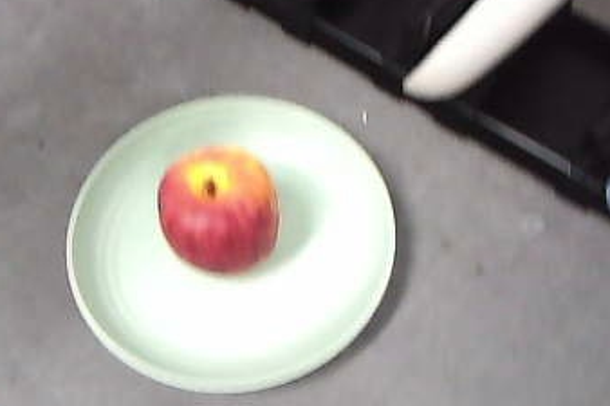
Operator: If the length of the green plate at x=186, y=327 is found by multiplying the length of the apple at x=215, y=193 by some factor, would a factor smaller than 1 be wrong? Format: JSON
Robot: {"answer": "yes"}
Operator: Suppose the right arm holds the apple at x=215, y=193 and the left arm holds the green plate at x=186, y=327, each across its width. Which arm has its fingers closer together, left arm or right arm? Format: JSON
Robot: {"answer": "right arm"}
Operator: If only the right half of the picture were blacked out, would the green plate at x=186, y=327 be mostly blacked out too? Format: JSON
Robot: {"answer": "no"}
